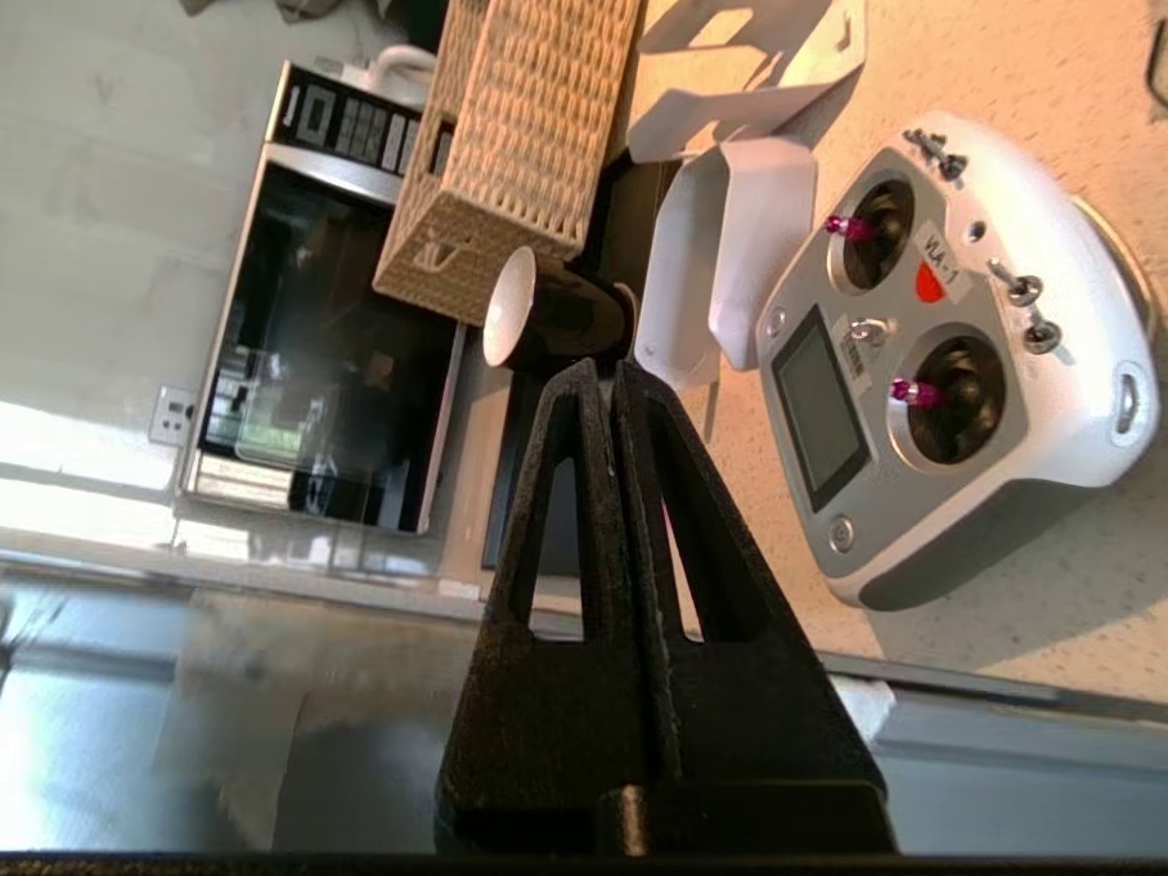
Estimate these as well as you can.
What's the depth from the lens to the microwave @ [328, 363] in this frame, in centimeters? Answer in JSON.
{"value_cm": 96.9}

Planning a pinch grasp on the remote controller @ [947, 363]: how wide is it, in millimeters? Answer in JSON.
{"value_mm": 148}

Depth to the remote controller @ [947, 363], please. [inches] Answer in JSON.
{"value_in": 11.6}

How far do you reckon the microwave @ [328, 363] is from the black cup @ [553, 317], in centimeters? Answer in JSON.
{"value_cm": 45.3}

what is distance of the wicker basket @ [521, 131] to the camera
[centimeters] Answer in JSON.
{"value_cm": 72.0}

